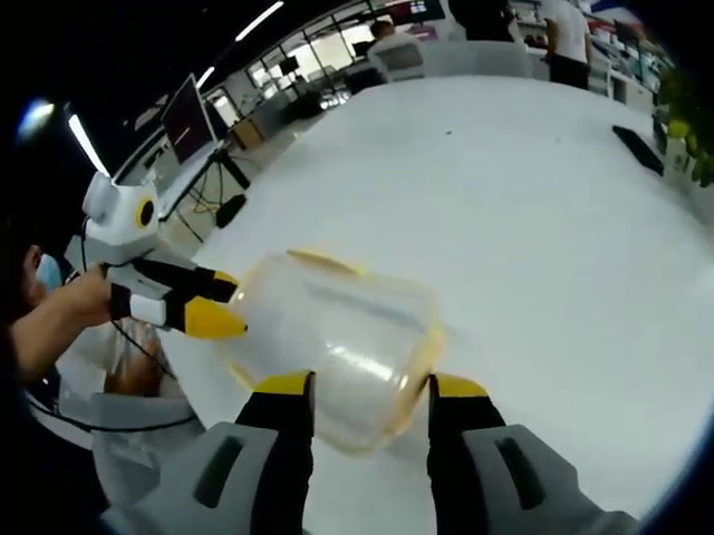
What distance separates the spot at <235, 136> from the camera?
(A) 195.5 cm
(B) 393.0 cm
(B) 393.0 cm

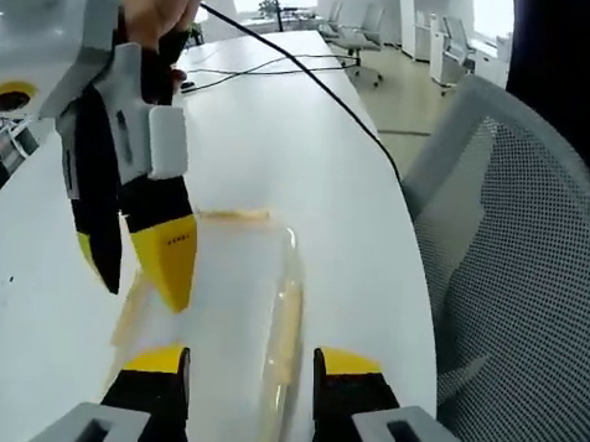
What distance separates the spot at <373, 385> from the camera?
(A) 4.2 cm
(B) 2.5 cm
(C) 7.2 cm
(C) 7.2 cm

